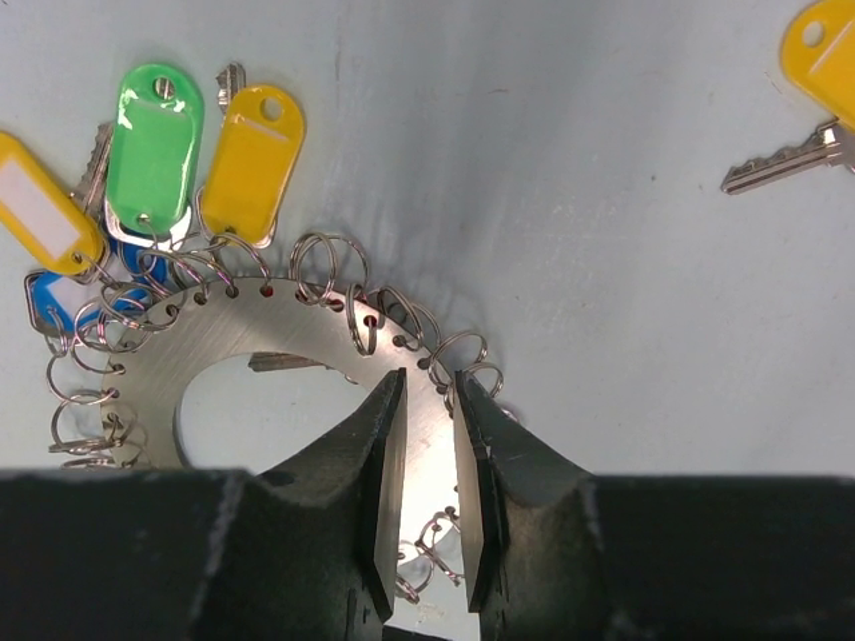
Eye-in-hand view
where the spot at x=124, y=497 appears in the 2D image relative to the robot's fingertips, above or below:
below
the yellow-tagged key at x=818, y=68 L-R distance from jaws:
right 0.10 meters
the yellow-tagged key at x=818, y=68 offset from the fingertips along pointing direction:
0.06 meters
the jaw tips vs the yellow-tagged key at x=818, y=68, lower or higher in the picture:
lower
